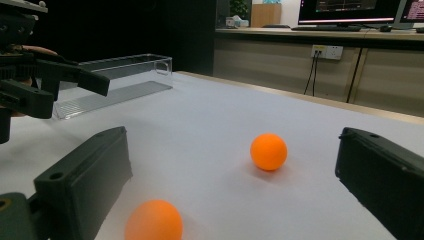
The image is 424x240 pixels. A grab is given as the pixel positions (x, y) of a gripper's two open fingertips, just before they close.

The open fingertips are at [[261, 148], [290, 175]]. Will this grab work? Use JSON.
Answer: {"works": true}

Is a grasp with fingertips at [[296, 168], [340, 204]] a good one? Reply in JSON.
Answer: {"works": false, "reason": "misses"}

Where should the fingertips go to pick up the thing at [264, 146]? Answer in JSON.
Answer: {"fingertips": [[242, 159], [292, 165]]}

